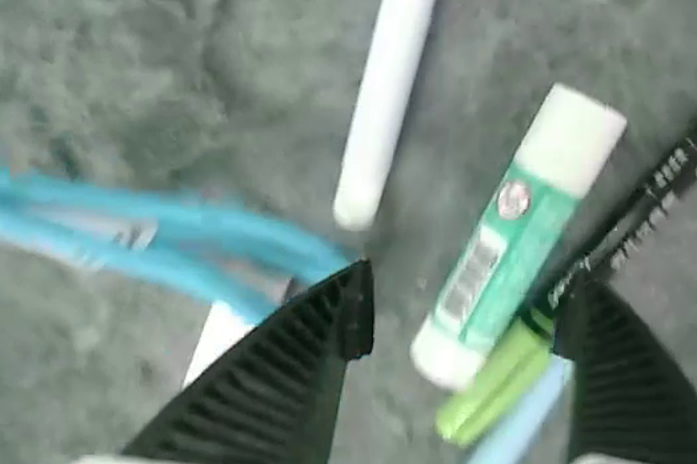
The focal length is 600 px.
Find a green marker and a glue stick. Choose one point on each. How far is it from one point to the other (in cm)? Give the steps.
Green marker: pixel (519, 360), depth ≈ 16.4 cm
Glue stick: pixel (569, 140), depth ≈ 14.4 cm
Difference in the image plane ≈ 5.9 cm
Depth difference = 16.4 - 14.4 = 2.0 cm
Distance = √(difference in the image plane² + depth difference²) = √(5.9² + 2.0²) = 6.2 cm
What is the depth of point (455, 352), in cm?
15.8
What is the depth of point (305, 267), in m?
0.16
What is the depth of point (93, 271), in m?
0.17
